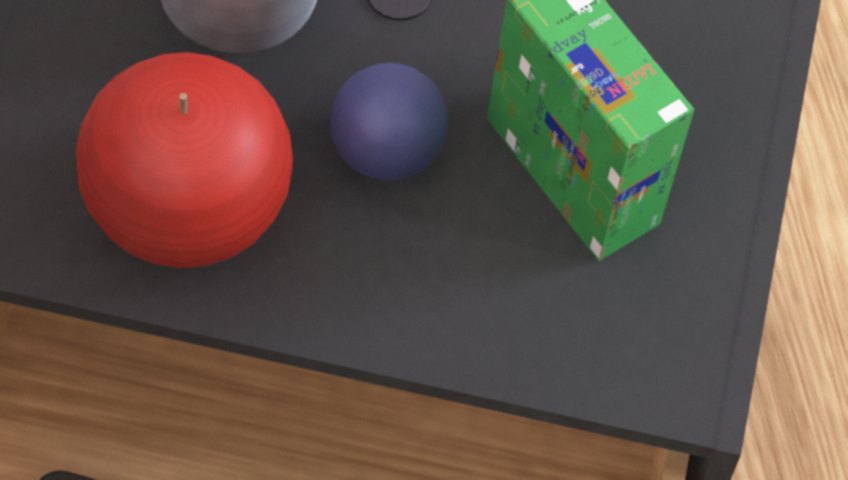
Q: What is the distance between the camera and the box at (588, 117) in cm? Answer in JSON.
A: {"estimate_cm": 98.4}
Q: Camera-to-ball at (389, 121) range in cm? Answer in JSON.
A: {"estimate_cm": 101.9}
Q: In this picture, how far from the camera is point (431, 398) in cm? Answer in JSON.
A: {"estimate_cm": 112.3}
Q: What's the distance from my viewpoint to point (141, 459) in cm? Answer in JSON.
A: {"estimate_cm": 110.4}
